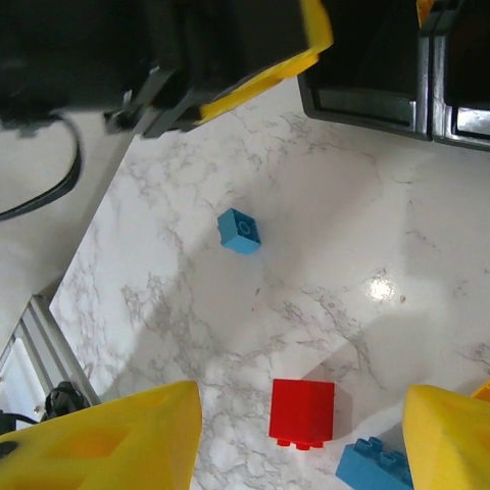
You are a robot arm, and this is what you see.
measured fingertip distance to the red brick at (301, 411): 18.0 cm
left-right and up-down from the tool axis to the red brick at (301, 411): 0.1 cm left, 13.3 cm down
